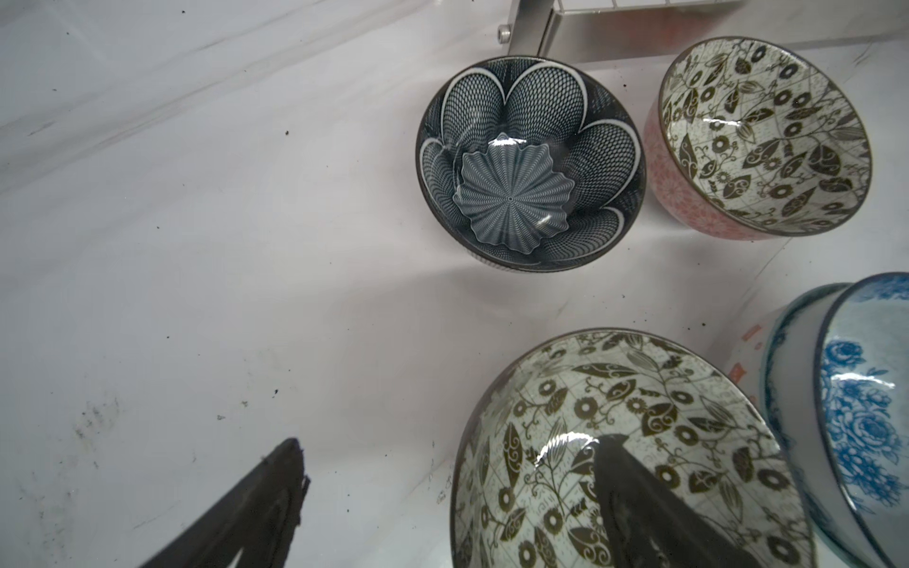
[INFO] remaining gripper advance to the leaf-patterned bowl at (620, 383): 2.1 in
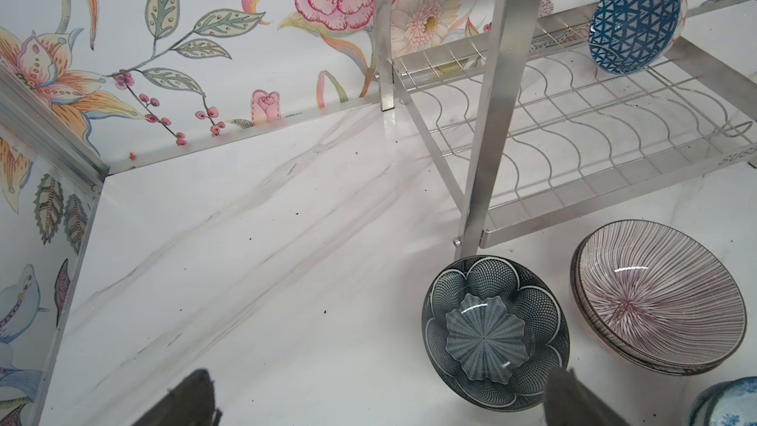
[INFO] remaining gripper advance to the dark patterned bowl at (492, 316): 6.8 in
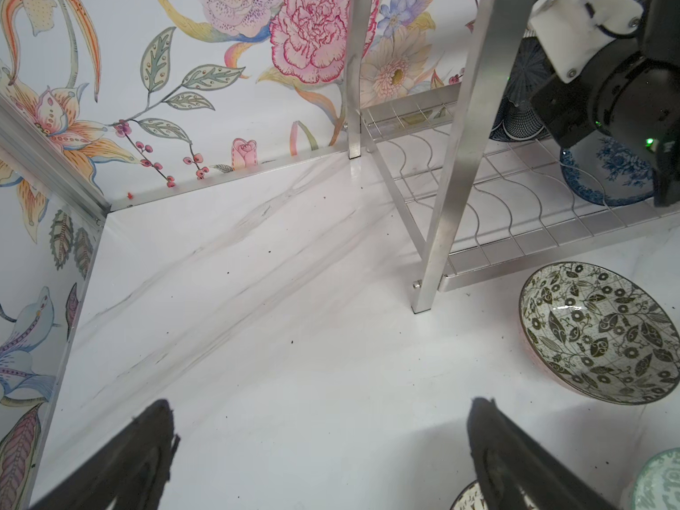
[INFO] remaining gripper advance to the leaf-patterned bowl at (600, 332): 6.3 in
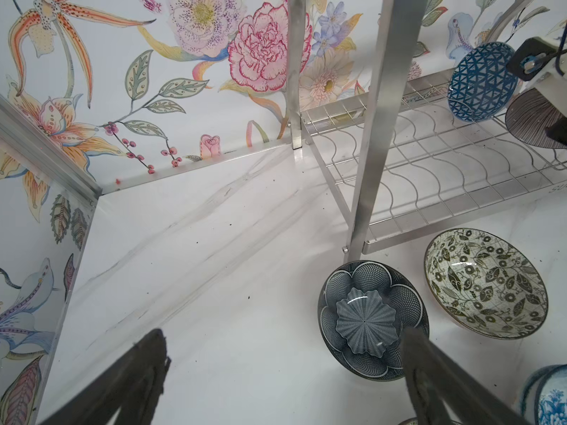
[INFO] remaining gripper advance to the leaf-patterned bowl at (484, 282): 6.5 in
